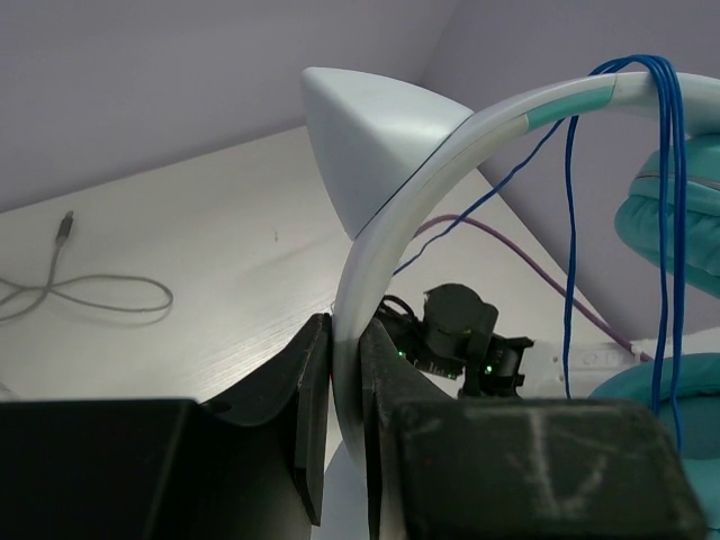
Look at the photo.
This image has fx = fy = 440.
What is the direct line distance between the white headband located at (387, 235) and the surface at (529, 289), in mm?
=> 737 mm.
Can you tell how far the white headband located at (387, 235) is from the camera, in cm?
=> 11.6 cm.
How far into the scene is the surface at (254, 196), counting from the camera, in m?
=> 0.716 m.
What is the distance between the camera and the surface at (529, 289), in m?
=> 0.792 m.
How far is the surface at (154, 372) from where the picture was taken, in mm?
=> 548 mm.
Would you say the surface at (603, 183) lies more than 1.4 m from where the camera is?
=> No.
